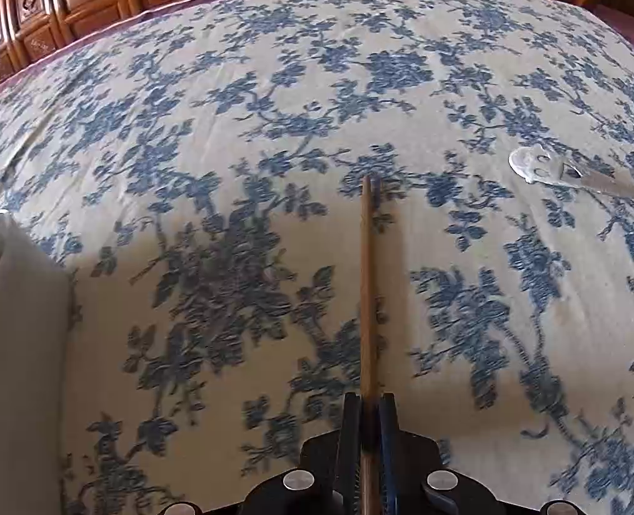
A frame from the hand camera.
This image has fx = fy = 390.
Q: Measure point (444, 420) to point (449, 453), straight line. (in centimeters)
A: 1.2
Q: depth from camera for point (124, 344)
(in centimeters)
A: 15.0
Q: Give me the depth of point (176, 459). (in centimeters)
A: 12.1
